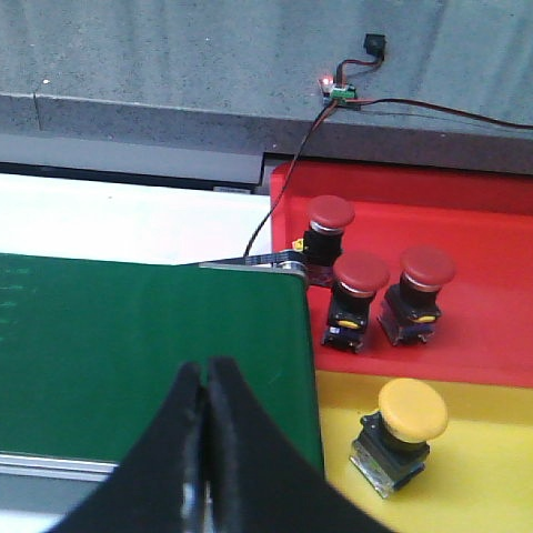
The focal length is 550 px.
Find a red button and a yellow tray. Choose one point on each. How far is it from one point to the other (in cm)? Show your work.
Red button: pixel (361, 271), depth ≈ 38.2 cm
Yellow tray: pixel (489, 480), depth ≈ 35.3 cm
Offset across the image ≈ 15.1 cm
Depth offset = 38.2 − 35.3 = 2.9 cm
Straight-line distance = √(offset across the image² + depth offset²) = √(15.1² + 2.9²) = 15.4 cm
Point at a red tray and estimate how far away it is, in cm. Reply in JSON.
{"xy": [496, 221], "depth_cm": 55.0}
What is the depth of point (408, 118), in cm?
50.9
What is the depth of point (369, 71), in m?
0.579
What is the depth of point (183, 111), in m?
0.507
